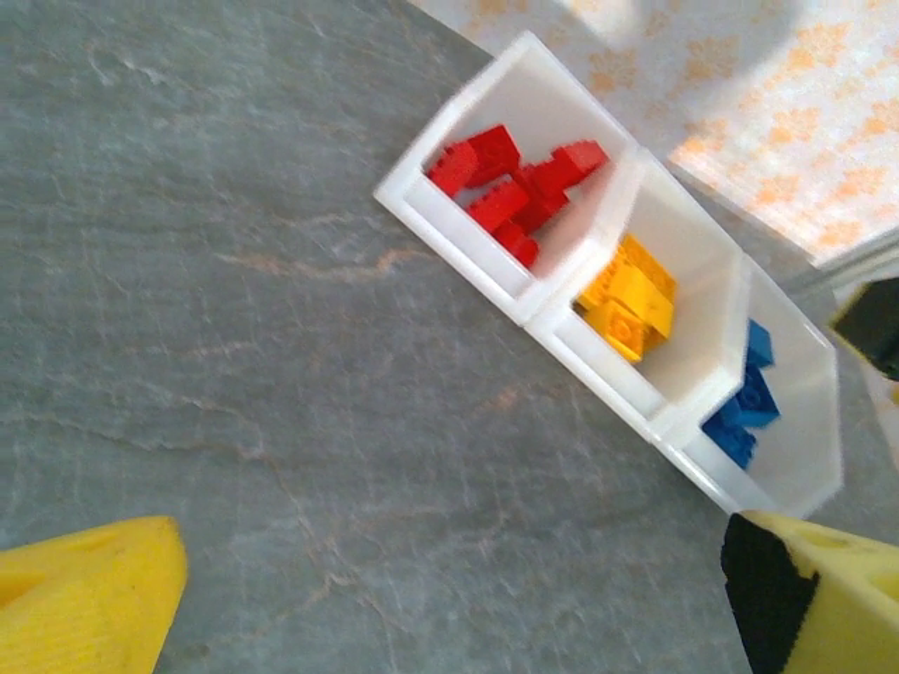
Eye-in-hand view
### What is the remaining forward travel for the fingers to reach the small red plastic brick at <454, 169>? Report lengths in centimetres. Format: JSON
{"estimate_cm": 30.2}

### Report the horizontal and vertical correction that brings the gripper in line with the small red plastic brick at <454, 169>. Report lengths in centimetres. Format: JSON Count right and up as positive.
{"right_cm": 0.2, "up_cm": 1.5}

